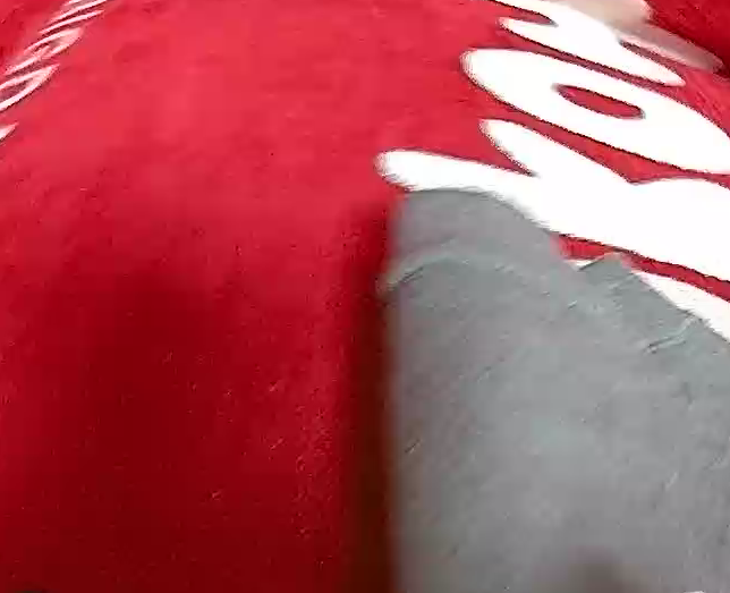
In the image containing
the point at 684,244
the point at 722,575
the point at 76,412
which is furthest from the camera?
the point at 684,244

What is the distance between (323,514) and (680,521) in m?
0.085

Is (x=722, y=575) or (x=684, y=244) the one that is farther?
(x=684, y=244)

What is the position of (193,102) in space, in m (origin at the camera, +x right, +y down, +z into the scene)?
(-0.065, -0.075, 0.255)

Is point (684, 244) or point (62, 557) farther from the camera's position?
point (684, 244)

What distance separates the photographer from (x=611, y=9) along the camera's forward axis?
345 mm

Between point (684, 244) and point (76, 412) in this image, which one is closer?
point (76, 412)

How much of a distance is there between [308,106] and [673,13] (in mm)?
212

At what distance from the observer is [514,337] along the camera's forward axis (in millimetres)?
165

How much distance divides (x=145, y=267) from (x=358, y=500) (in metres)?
0.094

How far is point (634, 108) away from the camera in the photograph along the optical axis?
1.030 feet

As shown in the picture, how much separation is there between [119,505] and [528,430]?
0.099 m

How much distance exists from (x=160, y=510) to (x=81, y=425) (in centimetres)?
3.2

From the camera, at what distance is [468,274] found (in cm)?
17.4

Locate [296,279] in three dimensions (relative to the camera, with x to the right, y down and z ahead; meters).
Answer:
(-0.020, -0.005, 0.205)

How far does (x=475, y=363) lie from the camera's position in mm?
157

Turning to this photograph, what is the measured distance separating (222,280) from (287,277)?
1.9 cm

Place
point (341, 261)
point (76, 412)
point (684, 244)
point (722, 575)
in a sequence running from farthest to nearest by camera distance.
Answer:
point (684, 244), point (341, 261), point (76, 412), point (722, 575)

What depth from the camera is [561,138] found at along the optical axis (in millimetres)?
281

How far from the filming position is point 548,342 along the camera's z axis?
0.167m

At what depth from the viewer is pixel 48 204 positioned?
0.713 feet

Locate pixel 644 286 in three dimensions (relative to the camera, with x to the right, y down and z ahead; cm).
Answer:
(8.3, -0.5, 19.8)

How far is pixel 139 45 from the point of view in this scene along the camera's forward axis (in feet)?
0.926
